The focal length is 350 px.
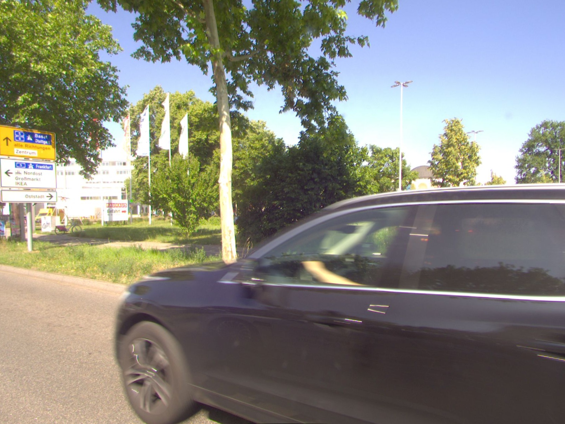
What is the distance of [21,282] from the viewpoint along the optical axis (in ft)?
28.2

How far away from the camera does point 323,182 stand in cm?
1494

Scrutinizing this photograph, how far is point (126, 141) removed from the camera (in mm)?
38766

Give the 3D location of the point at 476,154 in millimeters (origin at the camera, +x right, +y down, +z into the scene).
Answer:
(10829, -3064, 19195)

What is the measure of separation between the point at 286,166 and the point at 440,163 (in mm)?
9859

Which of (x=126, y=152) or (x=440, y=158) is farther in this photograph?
(x=126, y=152)

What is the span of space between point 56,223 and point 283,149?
22132mm

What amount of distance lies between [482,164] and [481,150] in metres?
0.80

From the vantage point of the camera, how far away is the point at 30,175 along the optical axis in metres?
14.6

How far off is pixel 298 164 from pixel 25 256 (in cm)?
1052

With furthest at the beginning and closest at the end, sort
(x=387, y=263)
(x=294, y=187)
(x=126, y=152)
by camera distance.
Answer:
(x=126, y=152)
(x=294, y=187)
(x=387, y=263)

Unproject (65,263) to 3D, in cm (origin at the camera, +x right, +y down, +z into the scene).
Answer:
(-614, 141, 993)

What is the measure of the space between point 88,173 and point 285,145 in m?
10.4

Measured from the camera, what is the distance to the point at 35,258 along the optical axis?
39.5 ft

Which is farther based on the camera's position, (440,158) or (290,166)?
(440,158)

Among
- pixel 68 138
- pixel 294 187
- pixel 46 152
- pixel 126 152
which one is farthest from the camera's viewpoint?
pixel 126 152

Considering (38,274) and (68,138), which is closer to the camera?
(38,274)

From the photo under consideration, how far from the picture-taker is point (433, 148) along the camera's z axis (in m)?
19.8

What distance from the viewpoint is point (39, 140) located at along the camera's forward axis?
14824 millimetres

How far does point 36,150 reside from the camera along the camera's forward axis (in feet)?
48.4

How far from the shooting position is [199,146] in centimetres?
5180

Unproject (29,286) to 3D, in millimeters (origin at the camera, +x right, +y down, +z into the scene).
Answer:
(-5792, 1644, 8029)

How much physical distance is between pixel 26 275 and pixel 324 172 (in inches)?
404
